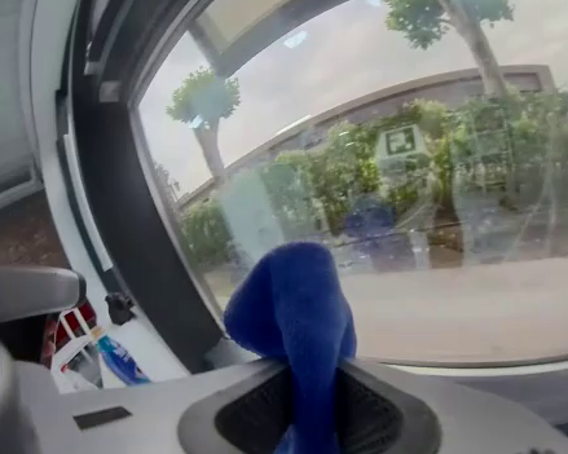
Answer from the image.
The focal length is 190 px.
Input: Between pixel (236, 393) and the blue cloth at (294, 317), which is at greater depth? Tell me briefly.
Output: It would be the blue cloth at (294, 317).
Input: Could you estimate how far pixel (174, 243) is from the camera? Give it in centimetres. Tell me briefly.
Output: I'd estimate 39.1 centimetres.
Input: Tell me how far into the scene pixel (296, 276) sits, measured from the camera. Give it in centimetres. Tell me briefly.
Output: Maybe 9.8 centimetres.
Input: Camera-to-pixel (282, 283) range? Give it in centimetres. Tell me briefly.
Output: The camera is 9.9 centimetres from pixel (282, 283).
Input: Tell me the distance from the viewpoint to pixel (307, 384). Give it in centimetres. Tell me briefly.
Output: 7.4 centimetres.
